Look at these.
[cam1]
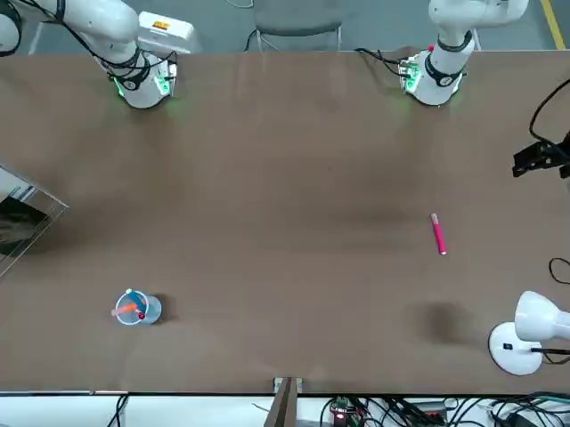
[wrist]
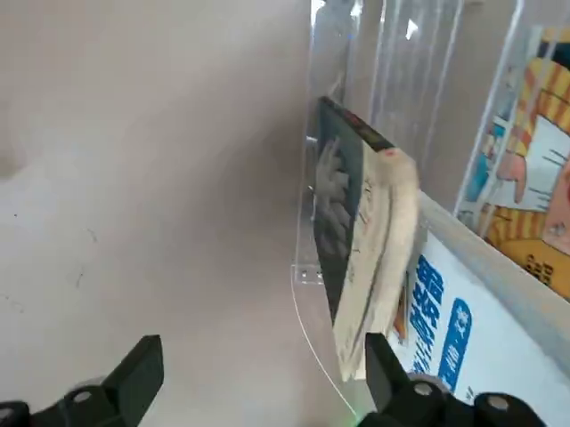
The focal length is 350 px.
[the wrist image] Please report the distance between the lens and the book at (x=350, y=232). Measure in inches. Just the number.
9.9
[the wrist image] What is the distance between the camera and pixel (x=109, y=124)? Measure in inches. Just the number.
14.9
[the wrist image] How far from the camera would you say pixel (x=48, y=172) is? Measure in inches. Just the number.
16.0
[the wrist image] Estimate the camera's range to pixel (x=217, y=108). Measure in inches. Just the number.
14.4
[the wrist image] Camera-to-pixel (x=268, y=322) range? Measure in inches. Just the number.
19.9
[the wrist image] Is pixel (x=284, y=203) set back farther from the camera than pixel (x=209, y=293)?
No
